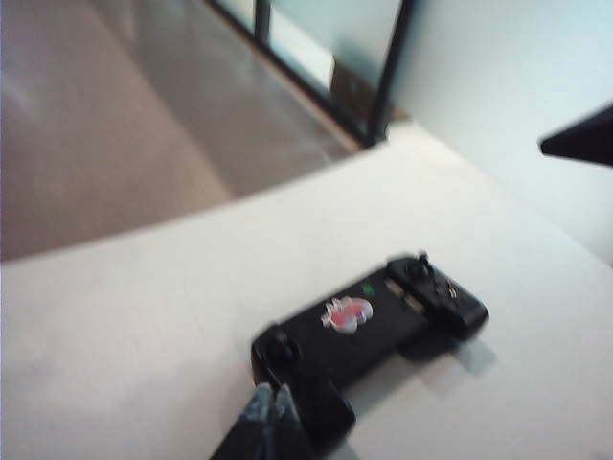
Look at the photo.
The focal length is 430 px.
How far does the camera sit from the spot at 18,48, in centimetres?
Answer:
about 216.7cm
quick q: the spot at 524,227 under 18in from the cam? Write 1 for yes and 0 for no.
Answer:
0
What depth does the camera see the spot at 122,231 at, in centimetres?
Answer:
about 150.4cm
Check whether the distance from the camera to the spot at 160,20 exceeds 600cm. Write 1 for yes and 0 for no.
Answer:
0
